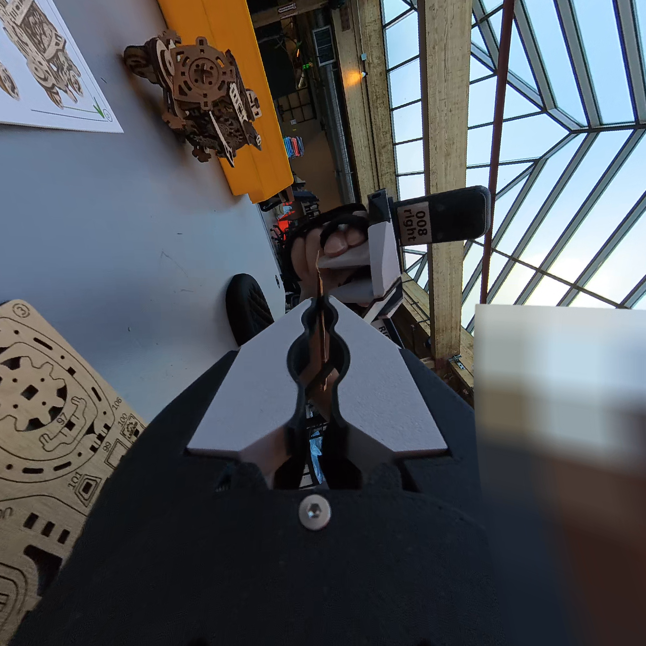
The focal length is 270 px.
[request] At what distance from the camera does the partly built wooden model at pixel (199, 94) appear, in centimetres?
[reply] About 22.4 cm from the camera.
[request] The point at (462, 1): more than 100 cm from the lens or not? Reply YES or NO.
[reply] YES.
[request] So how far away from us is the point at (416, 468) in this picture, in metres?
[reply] About 0.061 m.
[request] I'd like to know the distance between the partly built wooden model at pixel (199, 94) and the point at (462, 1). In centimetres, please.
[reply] roughly 469.2 cm
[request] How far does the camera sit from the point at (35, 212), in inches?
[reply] 4.2 in or so.
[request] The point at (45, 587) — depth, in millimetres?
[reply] Approximately 77 mm.
